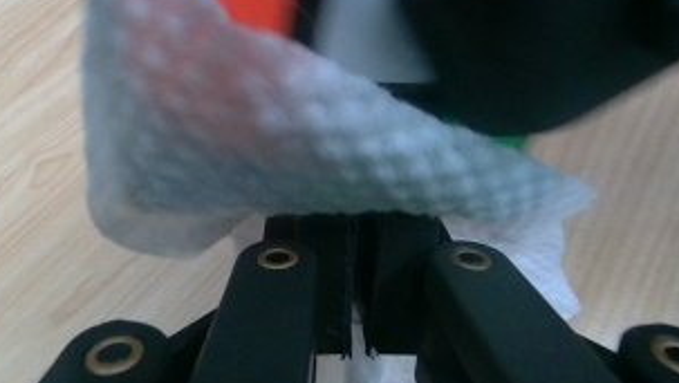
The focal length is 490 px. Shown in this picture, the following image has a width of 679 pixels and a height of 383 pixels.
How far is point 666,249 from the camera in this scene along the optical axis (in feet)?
0.641

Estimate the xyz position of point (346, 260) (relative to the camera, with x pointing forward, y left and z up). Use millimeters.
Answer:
(84, -1, -12)

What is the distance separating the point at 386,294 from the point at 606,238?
0.149 metres

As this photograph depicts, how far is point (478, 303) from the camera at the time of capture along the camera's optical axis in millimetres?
65

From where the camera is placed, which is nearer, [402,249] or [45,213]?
[402,249]

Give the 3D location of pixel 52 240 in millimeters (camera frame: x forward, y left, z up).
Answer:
(187, 115, -20)

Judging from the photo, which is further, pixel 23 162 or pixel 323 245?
pixel 23 162

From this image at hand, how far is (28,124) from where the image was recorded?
0.703 feet

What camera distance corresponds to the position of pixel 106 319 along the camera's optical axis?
0.172 meters

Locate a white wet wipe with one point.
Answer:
(274, 142)

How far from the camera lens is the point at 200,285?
18.0 cm

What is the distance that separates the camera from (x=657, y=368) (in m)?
0.060

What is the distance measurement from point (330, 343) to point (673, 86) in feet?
0.766

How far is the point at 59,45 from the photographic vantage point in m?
0.241

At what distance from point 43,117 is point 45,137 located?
1.3 cm

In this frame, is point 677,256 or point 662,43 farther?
point 677,256

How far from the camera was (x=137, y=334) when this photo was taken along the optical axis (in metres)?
0.060

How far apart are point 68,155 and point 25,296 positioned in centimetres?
6.4
